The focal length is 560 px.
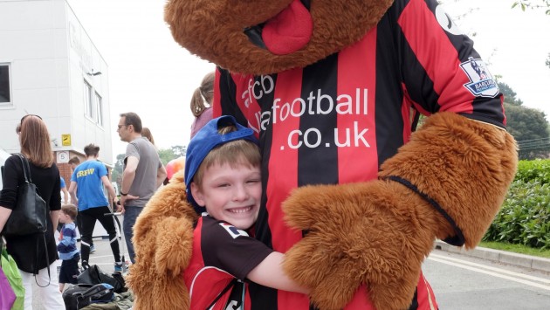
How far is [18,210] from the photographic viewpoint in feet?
14.2

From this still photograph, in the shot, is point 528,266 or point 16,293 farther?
point 528,266

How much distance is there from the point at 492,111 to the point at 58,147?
67.1 feet

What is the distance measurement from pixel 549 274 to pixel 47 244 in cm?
593

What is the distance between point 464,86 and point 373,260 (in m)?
0.47

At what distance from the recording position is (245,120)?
185 cm

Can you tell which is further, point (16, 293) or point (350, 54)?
point (16, 293)

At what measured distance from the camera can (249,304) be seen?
160 cm

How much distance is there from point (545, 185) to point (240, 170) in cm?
918

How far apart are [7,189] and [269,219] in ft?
11.3

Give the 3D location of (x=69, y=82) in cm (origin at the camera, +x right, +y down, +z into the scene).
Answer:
(-733, -258, 2005)

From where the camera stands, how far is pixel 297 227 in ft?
4.35

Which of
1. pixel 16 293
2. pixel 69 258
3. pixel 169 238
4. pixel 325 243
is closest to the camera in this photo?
pixel 325 243

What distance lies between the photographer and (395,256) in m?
1.24

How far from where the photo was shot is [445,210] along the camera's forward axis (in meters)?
1.26

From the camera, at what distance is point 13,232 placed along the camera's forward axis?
4305 mm

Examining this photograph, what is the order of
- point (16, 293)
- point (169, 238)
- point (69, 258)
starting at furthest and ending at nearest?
point (69, 258) → point (16, 293) → point (169, 238)

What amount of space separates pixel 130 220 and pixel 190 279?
518cm

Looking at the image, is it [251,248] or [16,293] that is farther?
[16,293]

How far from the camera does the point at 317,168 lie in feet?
4.69

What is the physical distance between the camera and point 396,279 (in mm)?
1263

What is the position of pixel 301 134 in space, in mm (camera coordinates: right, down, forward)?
(70, -55, 1475)

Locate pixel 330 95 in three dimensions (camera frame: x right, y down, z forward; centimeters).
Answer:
(14, -15, 146)
